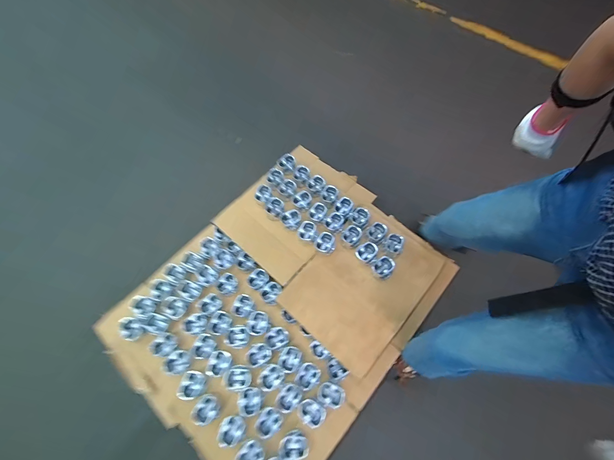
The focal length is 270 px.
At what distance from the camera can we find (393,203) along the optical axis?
1.23m

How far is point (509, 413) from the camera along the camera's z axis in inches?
31.36

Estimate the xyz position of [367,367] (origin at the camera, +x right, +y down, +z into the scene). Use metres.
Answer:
(0.187, 0.425, 0.828)

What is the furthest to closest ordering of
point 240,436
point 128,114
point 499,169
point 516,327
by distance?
point 499,169 → point 128,114 → point 240,436 → point 516,327

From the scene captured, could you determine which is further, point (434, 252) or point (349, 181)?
point (349, 181)

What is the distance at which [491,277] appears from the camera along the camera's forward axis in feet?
3.16

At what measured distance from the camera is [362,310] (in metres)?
0.90

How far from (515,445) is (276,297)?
81.0cm

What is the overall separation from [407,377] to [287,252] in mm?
597

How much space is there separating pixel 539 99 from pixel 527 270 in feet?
2.23

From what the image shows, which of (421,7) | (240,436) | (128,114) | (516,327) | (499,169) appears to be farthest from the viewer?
(421,7)

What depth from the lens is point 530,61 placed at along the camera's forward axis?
167.2 centimetres

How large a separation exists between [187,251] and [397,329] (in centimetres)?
79.6

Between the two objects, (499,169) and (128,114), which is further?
(499,169)

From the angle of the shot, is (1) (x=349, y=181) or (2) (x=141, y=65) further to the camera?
(1) (x=349, y=181)

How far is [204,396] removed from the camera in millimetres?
854

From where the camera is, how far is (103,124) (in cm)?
88.2

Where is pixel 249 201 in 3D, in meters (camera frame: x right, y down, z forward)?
(-0.236, -0.118, 1.104)

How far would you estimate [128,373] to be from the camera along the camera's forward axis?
89.0 centimetres

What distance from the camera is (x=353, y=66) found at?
1.64 meters

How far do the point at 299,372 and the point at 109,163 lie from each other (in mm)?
923

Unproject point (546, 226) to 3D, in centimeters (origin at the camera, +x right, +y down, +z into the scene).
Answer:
(42.0, -0.7, 46.9)

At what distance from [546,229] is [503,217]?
0.09 m
